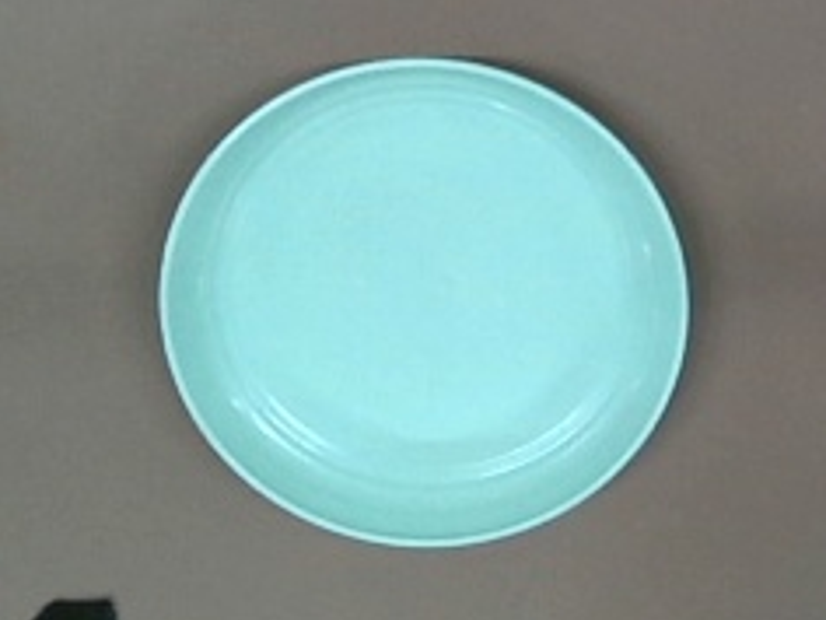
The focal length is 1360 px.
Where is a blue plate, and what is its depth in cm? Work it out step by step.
Location: (421, 271)
Edge pixels: (162, 302), (687, 302)
Apparent size = 687 − 162 = 525 px
Physical size ≈ 19.7 cm
Distance from the camera = focal length × physical size / apparent size = 1360 × 19.7 / 525 = 51.0 cm
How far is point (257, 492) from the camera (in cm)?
55.6
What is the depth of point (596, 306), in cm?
53.2
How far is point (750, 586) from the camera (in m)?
0.579
